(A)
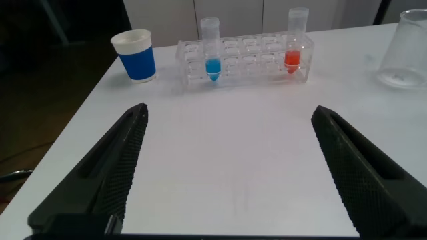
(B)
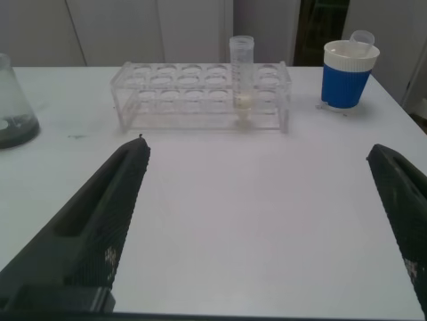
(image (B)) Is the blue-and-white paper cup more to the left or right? right
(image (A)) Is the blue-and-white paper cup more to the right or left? left
